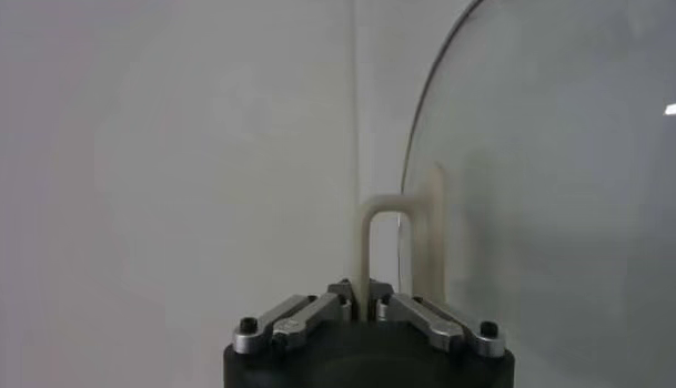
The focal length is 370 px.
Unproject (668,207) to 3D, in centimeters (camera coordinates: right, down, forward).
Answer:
(10.2, 0.4, 10.9)

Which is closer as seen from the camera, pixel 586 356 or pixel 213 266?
pixel 586 356

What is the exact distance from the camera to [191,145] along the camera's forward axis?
20.59 inches

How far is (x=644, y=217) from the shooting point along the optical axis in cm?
11.7

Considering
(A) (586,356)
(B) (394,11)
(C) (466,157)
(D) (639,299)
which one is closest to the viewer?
(D) (639,299)

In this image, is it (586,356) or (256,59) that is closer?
(586,356)

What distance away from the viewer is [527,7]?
0.169m

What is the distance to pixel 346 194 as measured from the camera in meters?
0.542

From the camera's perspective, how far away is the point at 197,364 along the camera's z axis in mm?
512

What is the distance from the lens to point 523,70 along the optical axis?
0.174 meters

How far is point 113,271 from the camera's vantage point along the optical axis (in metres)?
0.506

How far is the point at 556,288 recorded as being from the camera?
157 mm

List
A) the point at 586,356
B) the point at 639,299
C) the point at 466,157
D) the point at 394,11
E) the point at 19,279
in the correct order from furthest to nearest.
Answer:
1. the point at 19,279
2. the point at 394,11
3. the point at 466,157
4. the point at 586,356
5. the point at 639,299

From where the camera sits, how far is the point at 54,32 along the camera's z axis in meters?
0.510

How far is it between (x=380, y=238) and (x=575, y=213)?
28.5 centimetres

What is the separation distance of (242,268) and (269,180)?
0.132m

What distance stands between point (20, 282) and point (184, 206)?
23.6cm

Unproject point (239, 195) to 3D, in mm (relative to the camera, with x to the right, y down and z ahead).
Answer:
(-142, 2, 527)

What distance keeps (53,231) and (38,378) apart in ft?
0.649

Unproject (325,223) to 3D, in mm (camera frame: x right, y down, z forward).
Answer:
(-18, 43, 538)

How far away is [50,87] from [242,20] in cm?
28.0

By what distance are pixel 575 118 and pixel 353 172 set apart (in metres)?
0.406
